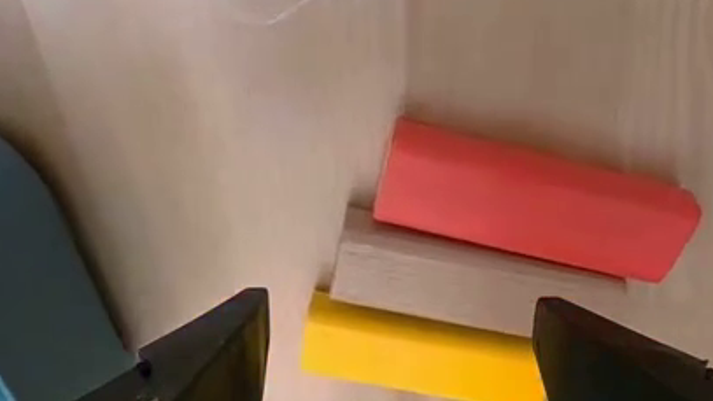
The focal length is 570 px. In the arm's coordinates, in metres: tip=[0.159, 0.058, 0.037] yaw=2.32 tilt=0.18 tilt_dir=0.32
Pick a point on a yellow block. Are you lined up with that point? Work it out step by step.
Yellow block: at (374, 347)
Where the gripper would land: (418, 225)
Gap right in the image ≈ -0.011 m
Gap up in the image ≈ -0.043 m
Image right, in the arm's axes = (cos(yaw), sin(yaw)) = (cos(2.32), sin(2.32)) = (-0.681, 0.732)
Image up, in the arm's axes = (-sin(yaw), cos(yaw)) = (-0.732, -0.681)
Move = gap right × image right + gap up × image up = -0.011 × (-0.681, 0.732) + (-0.043) × (-0.732, -0.681) = (0.039, 0.021) m
Target = tip + move = (0.159, 0.058) + (0.039, 0.021) = (0.198, 0.079) m
Length of the move = √(0.039² + 0.021²) = 0.044 m
Lined up (within 0.02 m)? 0.044 ≥ 0.02, so no
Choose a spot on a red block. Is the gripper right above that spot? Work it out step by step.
Red block: at (498, 195)
Where the gripper would land: (418, 225)
Gap right in the image ≈ 0.019 m
Gap up in the image ≈ 0.010 m
Image right, in the arm's axes = (cos(yaw), sin(yaw)) = (cos(2.32), sin(2.32)) = (-0.681, 0.732)
Image up, in the arm's axes = (-sin(yaw), cos(yaw)) = (-0.732, -0.681)
Move = gap right × image right + gap up × image up = 0.019 × (-0.681, 0.732) + 0.010 × (-0.732, -0.681) = (-0.020, 0.007) m
Target = tip + move = (0.159, 0.058) + (-0.020, 0.007) = (0.139, 0.065) m
Length of the move = √((-0.020)² + 0.007²) = 0.021 m
Lined up (within 0.02 m)? 0.021 ≥ 0.02, so no
